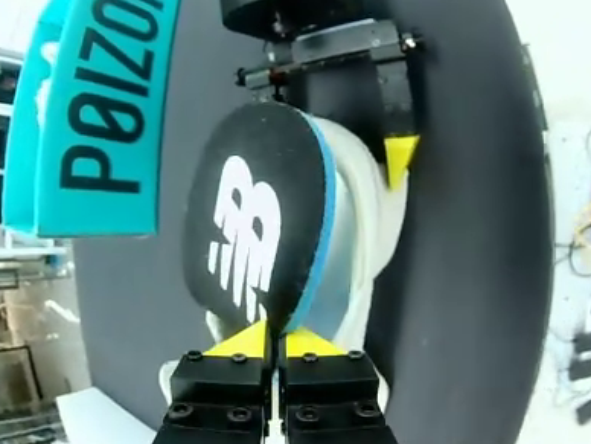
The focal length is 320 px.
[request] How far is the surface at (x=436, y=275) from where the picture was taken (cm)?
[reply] 22cm
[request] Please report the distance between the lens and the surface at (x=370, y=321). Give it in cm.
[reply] 24cm
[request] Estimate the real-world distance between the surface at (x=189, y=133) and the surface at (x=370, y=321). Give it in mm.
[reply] 273mm
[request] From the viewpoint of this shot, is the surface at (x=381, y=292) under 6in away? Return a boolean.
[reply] False
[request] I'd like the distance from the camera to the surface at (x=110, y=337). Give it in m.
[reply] 0.45m
